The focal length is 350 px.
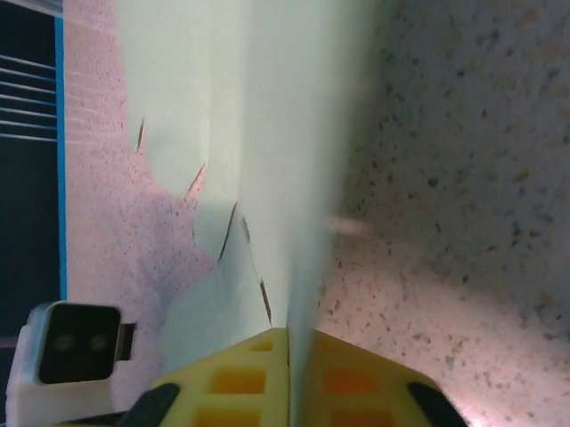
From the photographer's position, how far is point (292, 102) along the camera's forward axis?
6.11 inches

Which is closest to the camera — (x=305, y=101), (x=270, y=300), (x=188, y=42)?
(x=305, y=101)

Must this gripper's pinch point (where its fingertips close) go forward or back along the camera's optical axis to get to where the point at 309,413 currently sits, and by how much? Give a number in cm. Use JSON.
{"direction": "back", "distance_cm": 3.7}

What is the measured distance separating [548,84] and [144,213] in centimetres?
26.3

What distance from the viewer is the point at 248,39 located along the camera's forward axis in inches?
7.01

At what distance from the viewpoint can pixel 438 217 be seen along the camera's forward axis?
111 millimetres

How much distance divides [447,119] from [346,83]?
44mm

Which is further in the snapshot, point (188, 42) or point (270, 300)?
point (188, 42)

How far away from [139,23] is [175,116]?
105 mm

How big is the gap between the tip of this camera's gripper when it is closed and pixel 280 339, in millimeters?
12

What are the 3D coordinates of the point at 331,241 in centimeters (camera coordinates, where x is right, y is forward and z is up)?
(1.9, 14.3, -1.0)

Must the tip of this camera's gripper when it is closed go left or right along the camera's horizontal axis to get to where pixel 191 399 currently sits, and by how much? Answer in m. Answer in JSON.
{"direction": "left", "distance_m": 0.018}

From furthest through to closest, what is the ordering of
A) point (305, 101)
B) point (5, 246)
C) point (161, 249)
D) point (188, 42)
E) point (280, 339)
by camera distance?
1. point (5, 246)
2. point (161, 249)
3. point (188, 42)
4. point (305, 101)
5. point (280, 339)

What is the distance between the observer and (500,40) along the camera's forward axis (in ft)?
0.319

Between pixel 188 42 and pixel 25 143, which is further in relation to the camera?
pixel 25 143

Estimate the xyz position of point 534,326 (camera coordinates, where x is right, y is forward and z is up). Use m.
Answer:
(0.067, 0.093, -0.029)

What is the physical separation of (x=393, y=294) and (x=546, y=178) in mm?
58

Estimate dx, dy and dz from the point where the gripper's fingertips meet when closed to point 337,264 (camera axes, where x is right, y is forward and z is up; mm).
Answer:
(19, 48, 15)

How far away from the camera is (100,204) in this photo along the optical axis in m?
0.363

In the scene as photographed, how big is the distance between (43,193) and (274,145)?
526mm

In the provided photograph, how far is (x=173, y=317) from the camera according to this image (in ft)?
0.808

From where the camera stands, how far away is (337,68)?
137 millimetres

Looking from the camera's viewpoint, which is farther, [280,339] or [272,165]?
[272,165]

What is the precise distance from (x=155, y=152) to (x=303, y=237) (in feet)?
0.535

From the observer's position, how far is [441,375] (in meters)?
0.112

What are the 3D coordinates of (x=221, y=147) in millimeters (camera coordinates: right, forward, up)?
(-37, 199, 40)

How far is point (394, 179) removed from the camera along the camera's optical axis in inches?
4.80
